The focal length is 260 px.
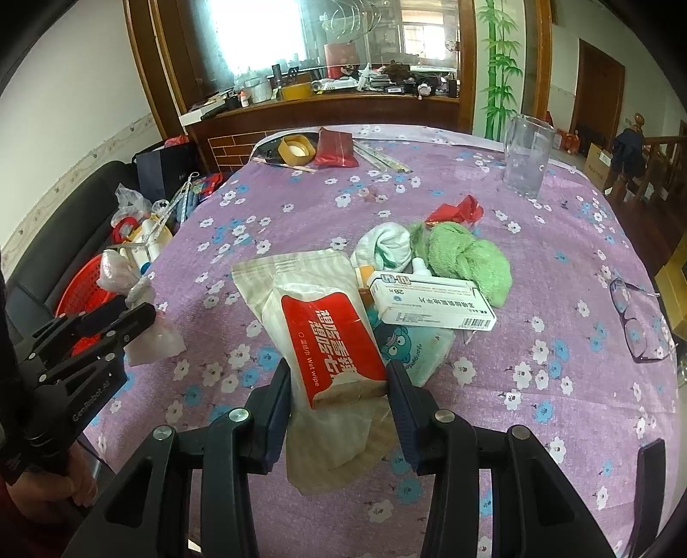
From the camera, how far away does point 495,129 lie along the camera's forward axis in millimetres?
711

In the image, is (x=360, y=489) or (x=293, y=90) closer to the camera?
(x=360, y=489)

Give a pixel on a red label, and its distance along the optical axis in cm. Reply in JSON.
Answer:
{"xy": [326, 326], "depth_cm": 12.0}

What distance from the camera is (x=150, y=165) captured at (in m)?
0.87

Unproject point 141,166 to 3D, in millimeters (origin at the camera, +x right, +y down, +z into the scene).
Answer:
(-923, -607, 857)

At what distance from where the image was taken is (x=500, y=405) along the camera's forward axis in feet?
0.62

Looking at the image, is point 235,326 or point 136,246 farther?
point 136,246

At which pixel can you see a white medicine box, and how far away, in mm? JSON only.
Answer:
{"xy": [432, 303], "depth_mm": 198}

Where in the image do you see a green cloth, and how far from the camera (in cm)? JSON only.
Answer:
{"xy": [468, 258], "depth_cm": 23.1}

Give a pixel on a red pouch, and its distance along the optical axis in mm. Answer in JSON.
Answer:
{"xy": [337, 148], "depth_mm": 483}

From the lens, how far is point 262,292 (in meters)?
0.14

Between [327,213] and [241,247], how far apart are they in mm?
134

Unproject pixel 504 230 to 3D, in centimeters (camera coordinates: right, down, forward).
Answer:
(24.3, -9.6, 32.4)

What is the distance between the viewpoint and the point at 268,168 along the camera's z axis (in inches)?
20.05

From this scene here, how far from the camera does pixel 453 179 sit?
41.4 centimetres

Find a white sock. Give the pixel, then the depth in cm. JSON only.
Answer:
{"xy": [384, 249], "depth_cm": 26.9}

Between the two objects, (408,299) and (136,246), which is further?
(136,246)

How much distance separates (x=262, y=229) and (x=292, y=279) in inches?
10.33

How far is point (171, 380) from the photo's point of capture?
0.24m

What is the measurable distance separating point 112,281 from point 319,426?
0.19 metres

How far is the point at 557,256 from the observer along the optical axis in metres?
0.28

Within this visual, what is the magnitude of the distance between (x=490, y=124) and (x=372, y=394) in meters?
1.06

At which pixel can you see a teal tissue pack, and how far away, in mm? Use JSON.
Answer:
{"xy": [412, 344], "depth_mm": 202}
